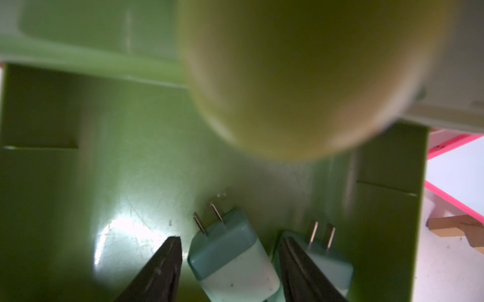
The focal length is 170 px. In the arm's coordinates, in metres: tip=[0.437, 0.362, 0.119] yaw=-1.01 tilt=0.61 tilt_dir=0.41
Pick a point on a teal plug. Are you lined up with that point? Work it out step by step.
Teal plug: pixel (230, 258)
Going straight down, the gripper lands at: (236, 246)
Offset right in the picture ≈ -0.004 m
Offset up in the picture ≈ -0.006 m
Picture right, in the arm's axes = (cos(yaw), sin(yaw)) = (cos(-1.01), sin(-1.01)) = (0.532, -0.847)
Picture up, in the arm's axes = (-sin(yaw), cos(yaw)) = (0.847, 0.532)
Move = offset right × picture right + offset up × picture up = -0.004 × (0.532, -0.847) + (-0.006) × (0.847, 0.532) = (-0.007, 0.000) m
New position = tip + move = (0.437, 0.362) + (-0.007, 0.000) = (0.430, 0.362) m
Distance to move = √((-0.007)² + 0.000²) = 0.007 m
Lined up (within 0.02 m)? 0.007 < 0.02, so yes
